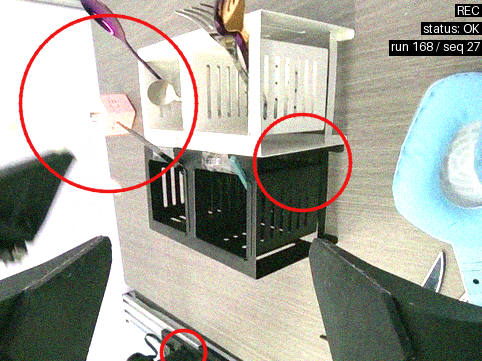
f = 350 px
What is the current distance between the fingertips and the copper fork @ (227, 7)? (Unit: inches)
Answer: 6.2 in
